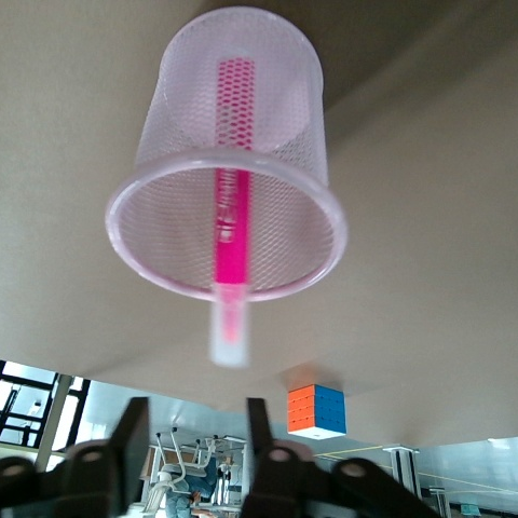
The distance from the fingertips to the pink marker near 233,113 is 12 centimetres.
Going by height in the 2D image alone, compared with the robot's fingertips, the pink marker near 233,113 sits higher.
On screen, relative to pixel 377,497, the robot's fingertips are higher.
